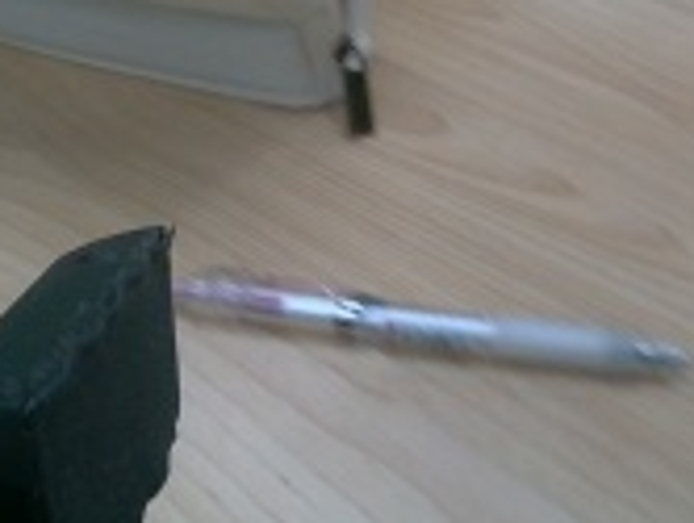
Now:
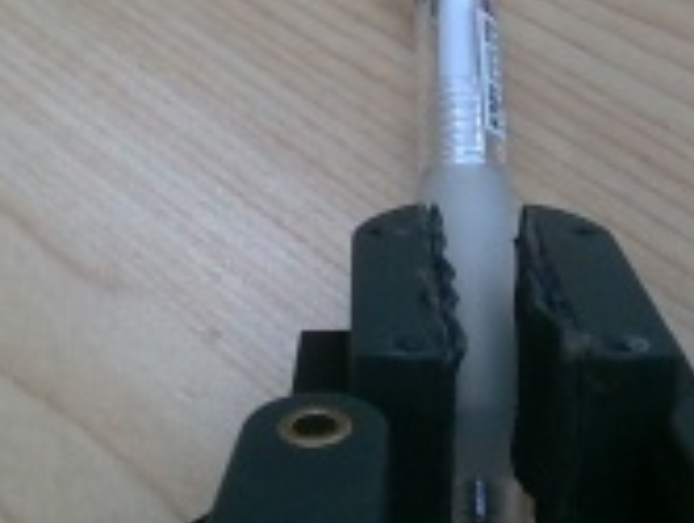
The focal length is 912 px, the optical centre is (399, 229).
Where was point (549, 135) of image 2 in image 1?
[590, 320]
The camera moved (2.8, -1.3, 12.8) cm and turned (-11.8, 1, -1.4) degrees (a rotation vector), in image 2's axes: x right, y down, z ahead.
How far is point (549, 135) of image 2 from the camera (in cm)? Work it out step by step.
In image 1: (590, 320)
Lens distortion: small
With the camera's turn undone = (590, 320) rotated by (11.8, -1, 1.4) degrees = (573, 136)
Disparity in x = 573 - 549 = 24 px
Pixels from centre = 573 - 399 = 174 px
Depth = (focal length × move right - pixels from centre × move ahead) / disparity = (912 × 2.8 - 174 × 12.8) / 24 = (2553.6 - 2227.2) / 24 = 326.4 / 24 = 13.6 cm
